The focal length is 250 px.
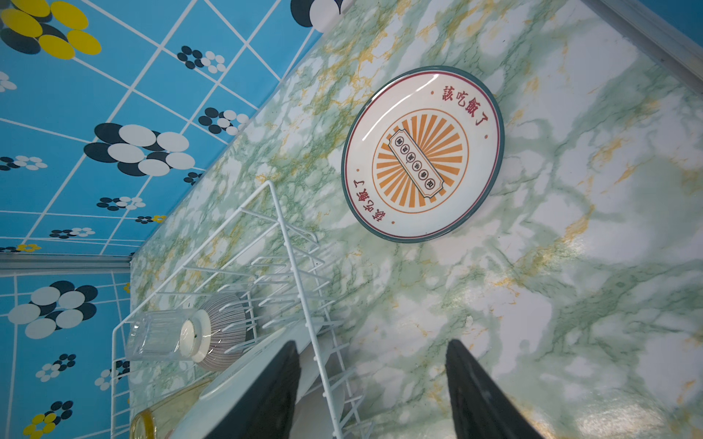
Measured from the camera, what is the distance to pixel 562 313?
0.215m

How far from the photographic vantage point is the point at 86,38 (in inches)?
14.35

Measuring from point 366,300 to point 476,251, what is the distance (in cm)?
14.6

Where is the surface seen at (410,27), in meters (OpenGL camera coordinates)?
(0.055, 0.245, -0.344)

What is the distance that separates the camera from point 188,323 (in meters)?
0.369

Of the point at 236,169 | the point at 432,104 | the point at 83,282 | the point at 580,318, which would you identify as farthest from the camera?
the point at 83,282

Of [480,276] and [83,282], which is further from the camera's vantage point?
[83,282]

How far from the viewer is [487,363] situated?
238mm

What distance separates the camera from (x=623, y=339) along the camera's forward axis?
0.634 ft

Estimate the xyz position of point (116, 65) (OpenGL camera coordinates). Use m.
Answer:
(-0.421, 0.227, -0.402)

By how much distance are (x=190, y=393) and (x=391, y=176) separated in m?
0.436

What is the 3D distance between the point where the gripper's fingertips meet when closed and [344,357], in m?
0.260

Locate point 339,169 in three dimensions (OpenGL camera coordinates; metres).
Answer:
(-0.048, 0.063, -0.372)

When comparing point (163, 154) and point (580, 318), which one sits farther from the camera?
point (163, 154)

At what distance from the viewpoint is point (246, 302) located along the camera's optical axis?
15.88 inches

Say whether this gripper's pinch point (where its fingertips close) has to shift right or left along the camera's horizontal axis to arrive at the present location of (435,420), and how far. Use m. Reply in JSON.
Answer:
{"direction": "right", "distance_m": 0.016}

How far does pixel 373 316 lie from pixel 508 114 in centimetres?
26.6

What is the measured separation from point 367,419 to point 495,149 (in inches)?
12.59

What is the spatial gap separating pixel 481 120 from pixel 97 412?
1060 millimetres

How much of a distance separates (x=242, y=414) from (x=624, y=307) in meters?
0.271

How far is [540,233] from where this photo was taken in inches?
9.12

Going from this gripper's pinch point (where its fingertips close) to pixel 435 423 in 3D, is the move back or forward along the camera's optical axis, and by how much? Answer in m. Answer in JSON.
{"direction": "back", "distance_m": 0.036}

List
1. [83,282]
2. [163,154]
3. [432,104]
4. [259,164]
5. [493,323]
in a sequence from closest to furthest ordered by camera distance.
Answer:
[493,323] < [432,104] < [259,164] < [163,154] < [83,282]

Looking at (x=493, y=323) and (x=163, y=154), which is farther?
(x=163, y=154)

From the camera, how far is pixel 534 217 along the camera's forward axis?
0.236 meters

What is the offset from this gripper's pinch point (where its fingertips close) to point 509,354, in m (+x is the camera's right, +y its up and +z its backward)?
(0.130, -0.074, -0.135)

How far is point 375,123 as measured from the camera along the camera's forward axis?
332 mm
